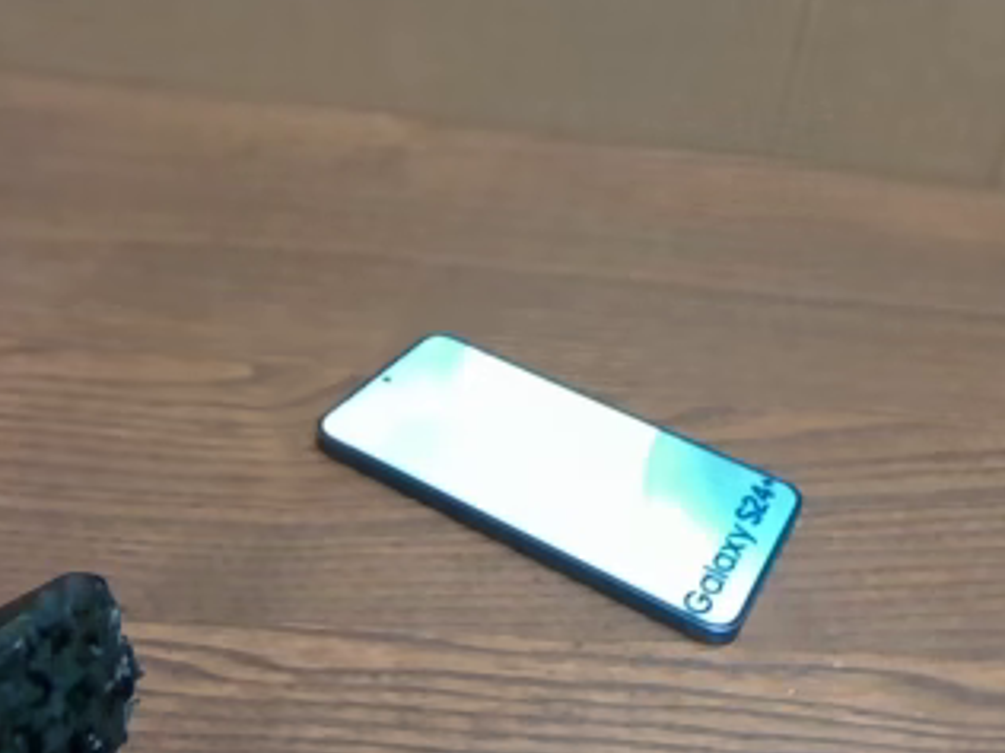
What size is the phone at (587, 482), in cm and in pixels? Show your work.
Actual span ≈ 15.6 cm
Endpoints: (376, 377), (768, 573)
Span in the image = sqrt((768 - 376)^2 + (573 - 377)^2) = 438 px
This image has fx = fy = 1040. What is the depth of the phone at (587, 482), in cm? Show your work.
Distance from the camera = focal length * actual span / span in the image = 1040 * 15.6 / 438 = 37.0 cm
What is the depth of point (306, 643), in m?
0.287
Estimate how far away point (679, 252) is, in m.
0.519
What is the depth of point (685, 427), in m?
0.397
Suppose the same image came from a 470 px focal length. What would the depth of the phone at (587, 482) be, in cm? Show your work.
Distance from the camera = focal length * actual span / span in the image = 470 * 15.6 / 438 = 16.7 cm
